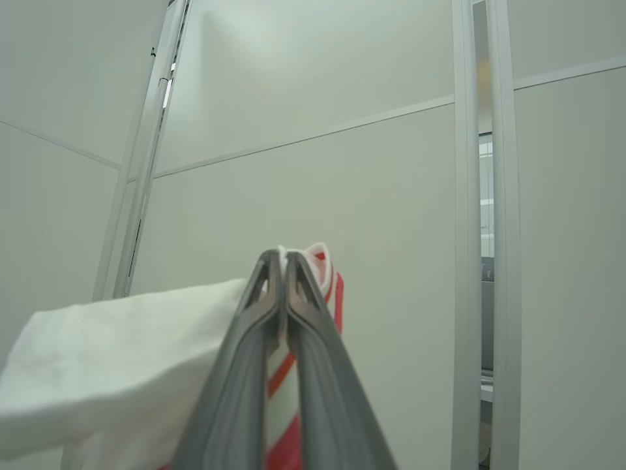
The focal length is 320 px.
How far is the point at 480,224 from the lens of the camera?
22.82 inches

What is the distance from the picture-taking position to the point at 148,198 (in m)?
0.946

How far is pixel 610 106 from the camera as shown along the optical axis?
0.544 metres

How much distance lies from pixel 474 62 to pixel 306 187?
1.318 ft

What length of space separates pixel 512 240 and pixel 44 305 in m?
1.053

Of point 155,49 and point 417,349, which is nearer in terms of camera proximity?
point 417,349

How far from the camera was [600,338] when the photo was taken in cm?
47.7

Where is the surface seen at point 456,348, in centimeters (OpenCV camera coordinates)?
(22.9, 18.2, 54.8)

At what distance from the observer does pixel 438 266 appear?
0.593 metres

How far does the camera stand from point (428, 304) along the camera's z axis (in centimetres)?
58.2

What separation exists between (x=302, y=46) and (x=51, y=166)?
2.463 feet

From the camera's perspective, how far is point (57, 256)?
78.3 cm

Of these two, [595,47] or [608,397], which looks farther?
[595,47]

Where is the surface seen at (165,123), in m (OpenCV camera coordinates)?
(-0.476, -0.363, 0.989)

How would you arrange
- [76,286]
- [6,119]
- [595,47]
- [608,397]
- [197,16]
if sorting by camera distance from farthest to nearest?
[197,16] → [76,286] → [6,119] → [595,47] → [608,397]

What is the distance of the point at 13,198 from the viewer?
704 millimetres

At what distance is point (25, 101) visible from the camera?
721 mm

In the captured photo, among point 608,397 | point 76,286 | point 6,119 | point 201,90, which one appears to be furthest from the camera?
point 201,90

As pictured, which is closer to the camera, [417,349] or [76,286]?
[417,349]

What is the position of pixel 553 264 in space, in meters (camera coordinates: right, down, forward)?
(0.362, 0.044, 0.526)

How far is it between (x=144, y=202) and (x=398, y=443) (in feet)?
2.907

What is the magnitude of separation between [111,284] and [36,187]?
33.5 cm

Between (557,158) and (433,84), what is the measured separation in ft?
0.870
